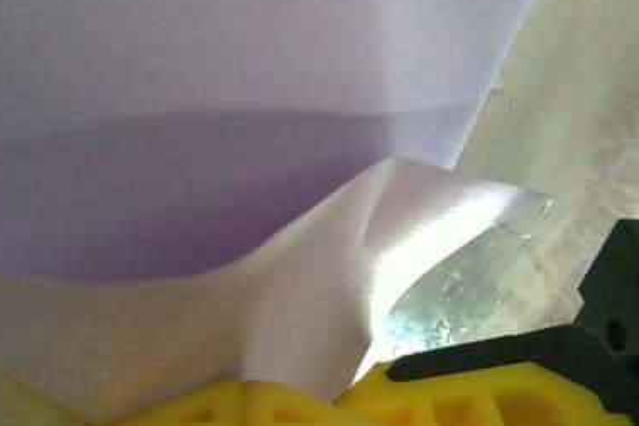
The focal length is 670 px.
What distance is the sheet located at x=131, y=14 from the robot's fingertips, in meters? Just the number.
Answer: 0.063
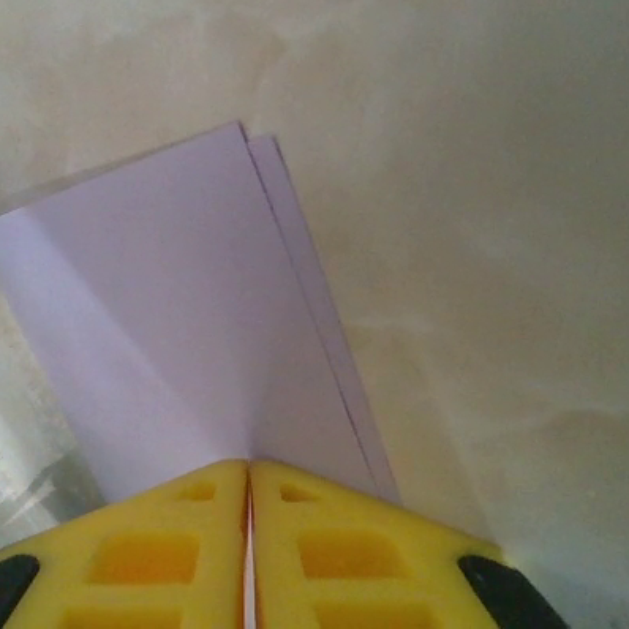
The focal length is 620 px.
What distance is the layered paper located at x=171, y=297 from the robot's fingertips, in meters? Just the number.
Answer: 0.032
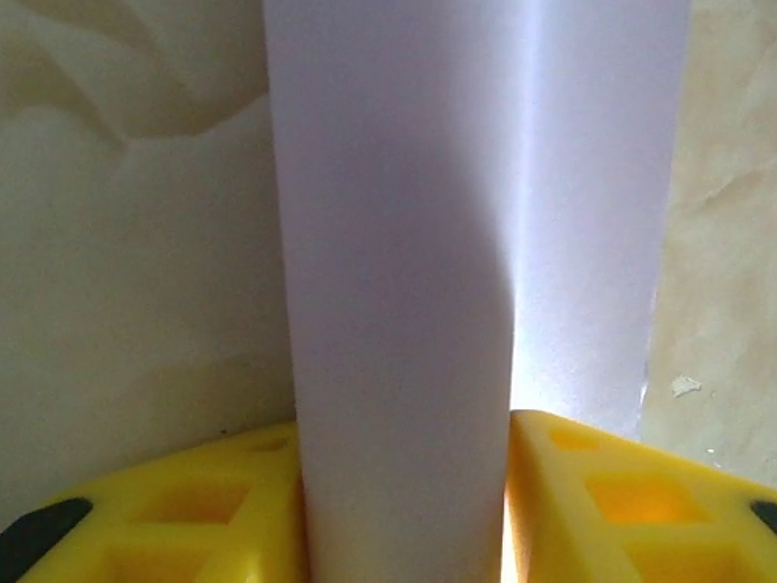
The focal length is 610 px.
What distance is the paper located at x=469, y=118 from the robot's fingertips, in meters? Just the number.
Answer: 0.055
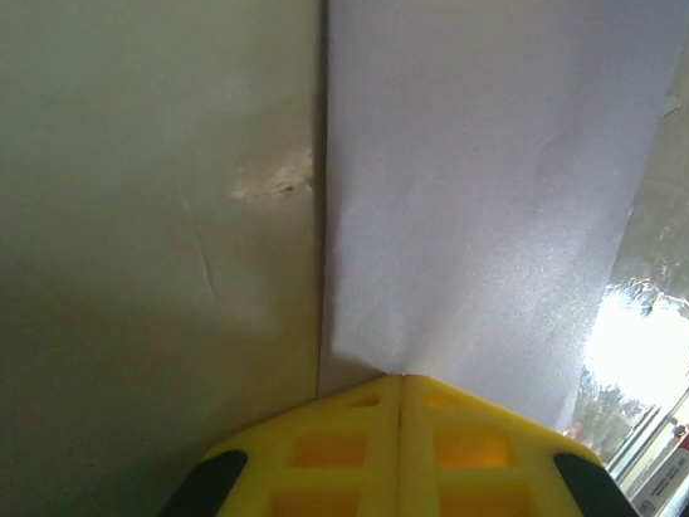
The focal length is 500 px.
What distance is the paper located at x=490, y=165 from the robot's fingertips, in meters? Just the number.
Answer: 0.047
